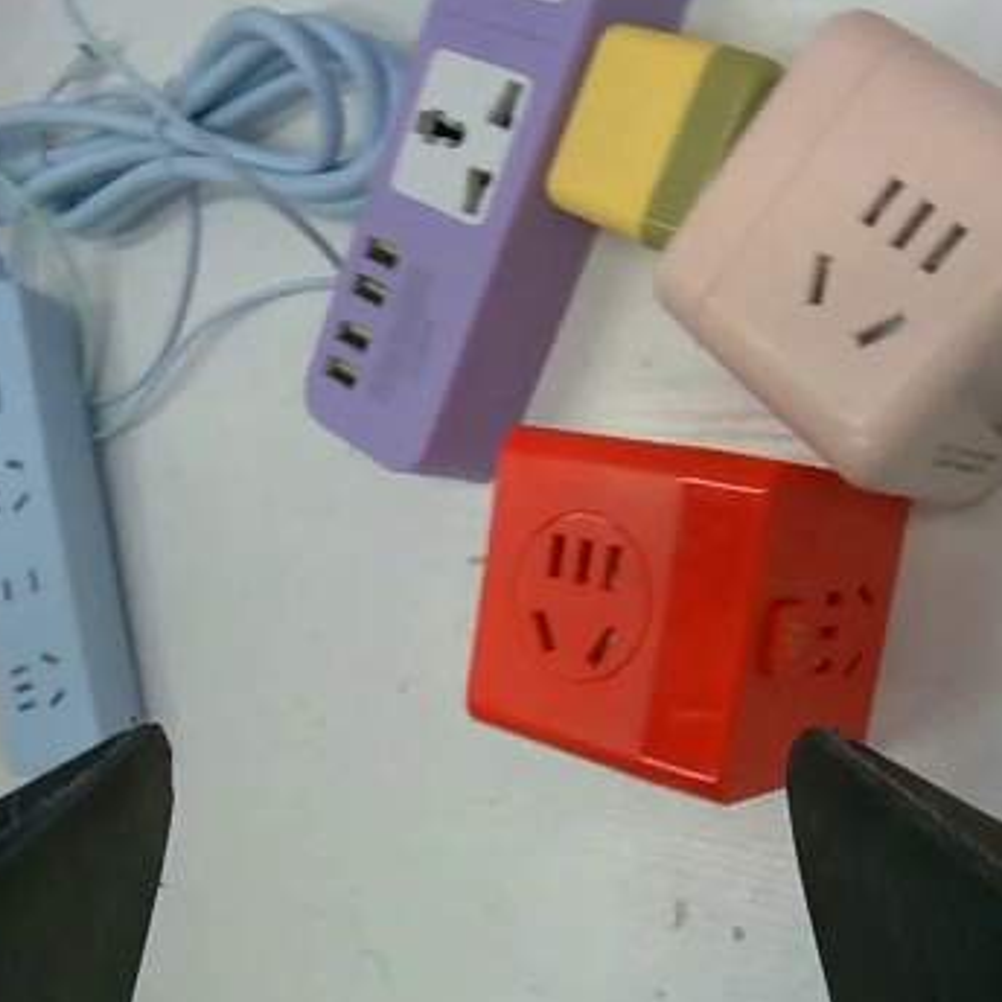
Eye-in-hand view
Input: Is the yellow plug lost if only the left half of the frame is kept?
Output: yes
Input: If the yellow plug and the pink cube socket at (x=918, y=251) were packed into a tray keeping their left-to-right order from the photo, which end would the yellow plug go in, left or right?
Output: left
Input: If a hand at the photo's centre reaches for the pink cube socket at (x=918, y=251), does it go right or left?
Output: right
Input: If two balls were rolled at equal speed straight from the camera, one to the pink cube socket at (x=918, y=251) and one to the purple power strip, which object would be hit later, the pink cube socket at (x=918, y=251) or the purple power strip?
Output: the purple power strip
Input: If every pixel's x is replaced by image width minus x, does the purple power strip then sit to the right or left of the red cube socket at (x=685, y=610)?
Output: right
Input: If the arm drove the camera straight at either of the purple power strip or the pink cube socket at (x=918, y=251) at the same speed, which would leave less time to stop before impact?
Output: the pink cube socket
